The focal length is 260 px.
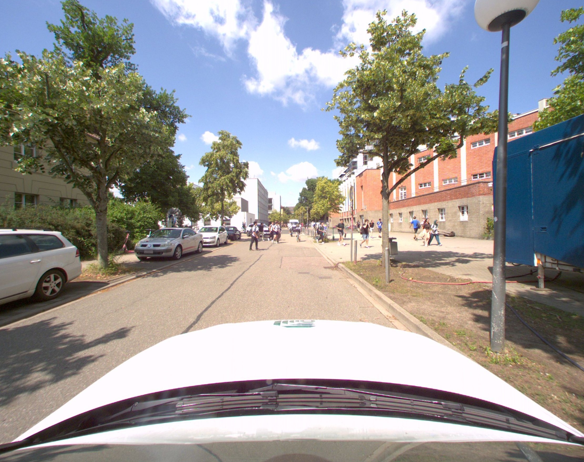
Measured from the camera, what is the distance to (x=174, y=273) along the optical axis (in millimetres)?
8431

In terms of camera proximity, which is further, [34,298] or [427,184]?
[427,184]

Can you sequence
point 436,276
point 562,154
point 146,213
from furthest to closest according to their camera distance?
1. point 146,213
2. point 436,276
3. point 562,154

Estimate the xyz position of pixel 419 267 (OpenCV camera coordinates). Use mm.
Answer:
(3889, 1099, 7824)

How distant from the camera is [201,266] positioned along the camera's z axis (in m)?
9.84

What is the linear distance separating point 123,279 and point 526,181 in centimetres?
1004

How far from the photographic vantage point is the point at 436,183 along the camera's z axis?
30.6 metres

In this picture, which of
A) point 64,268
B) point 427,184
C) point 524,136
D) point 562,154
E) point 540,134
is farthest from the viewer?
point 427,184

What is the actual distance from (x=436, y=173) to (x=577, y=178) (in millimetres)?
29982

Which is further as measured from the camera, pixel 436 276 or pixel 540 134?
pixel 436 276

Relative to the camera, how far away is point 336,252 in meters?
13.9

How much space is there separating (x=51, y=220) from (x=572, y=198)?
15421 millimetres

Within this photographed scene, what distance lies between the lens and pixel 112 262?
8.12 meters

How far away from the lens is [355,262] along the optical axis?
31.3 feet

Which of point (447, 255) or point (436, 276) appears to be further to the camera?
point (447, 255)

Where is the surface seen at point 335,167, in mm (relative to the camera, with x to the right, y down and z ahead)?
(1589, -2316, 9302)

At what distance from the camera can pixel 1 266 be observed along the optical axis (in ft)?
14.3

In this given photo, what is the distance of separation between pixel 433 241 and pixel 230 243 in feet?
50.2

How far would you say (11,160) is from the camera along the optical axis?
13287 mm

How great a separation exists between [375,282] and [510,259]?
2816 millimetres

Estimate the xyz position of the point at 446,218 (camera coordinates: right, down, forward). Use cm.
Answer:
(1376, -109, 2271)

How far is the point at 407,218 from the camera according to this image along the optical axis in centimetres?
3045

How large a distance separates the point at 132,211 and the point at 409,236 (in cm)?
2304
